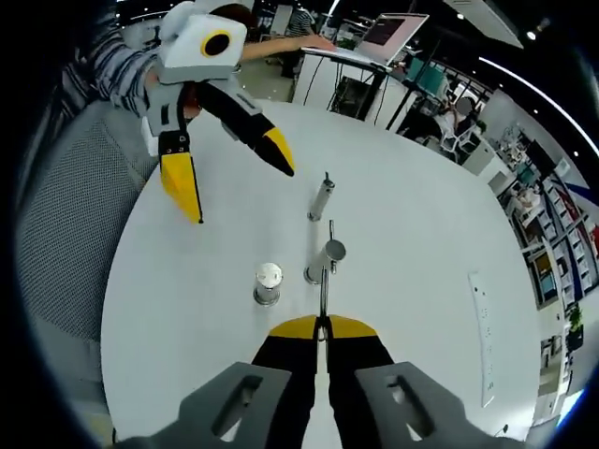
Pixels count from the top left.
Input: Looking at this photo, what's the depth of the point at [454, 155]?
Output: 244.1 cm.
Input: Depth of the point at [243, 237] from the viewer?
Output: 22.0 cm.
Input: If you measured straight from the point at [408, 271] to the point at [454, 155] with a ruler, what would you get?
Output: 334.1 cm.
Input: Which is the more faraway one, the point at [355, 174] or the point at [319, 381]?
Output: The point at [355, 174].
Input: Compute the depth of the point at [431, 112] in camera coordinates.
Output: 162.4 cm.
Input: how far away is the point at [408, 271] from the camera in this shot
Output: 25.7 cm.
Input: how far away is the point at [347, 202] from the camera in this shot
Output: 29.4 cm.
